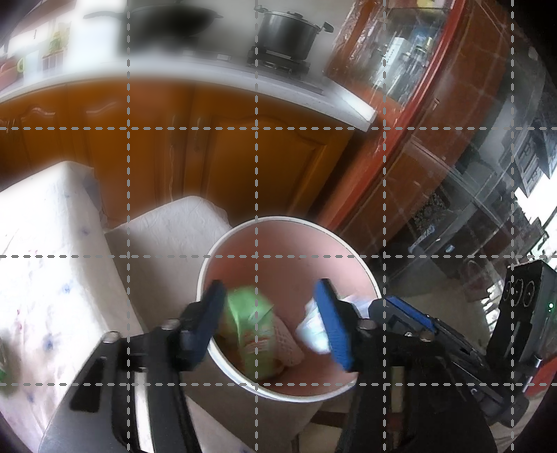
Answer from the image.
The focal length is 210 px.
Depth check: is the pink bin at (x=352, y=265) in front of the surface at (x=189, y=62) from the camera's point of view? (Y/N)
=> Y.
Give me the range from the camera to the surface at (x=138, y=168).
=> 59.5 cm.
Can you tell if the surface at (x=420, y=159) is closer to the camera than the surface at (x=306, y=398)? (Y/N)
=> N.
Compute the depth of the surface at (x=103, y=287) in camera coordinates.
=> 16.2 cm.
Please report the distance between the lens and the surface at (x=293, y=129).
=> 54.2 cm.
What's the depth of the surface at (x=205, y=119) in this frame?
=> 50.6 cm.
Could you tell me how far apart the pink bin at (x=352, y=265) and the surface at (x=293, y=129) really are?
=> 42.7 cm.
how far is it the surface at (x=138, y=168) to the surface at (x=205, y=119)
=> 29.1 cm.
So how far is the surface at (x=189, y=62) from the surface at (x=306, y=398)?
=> 66.5 cm.
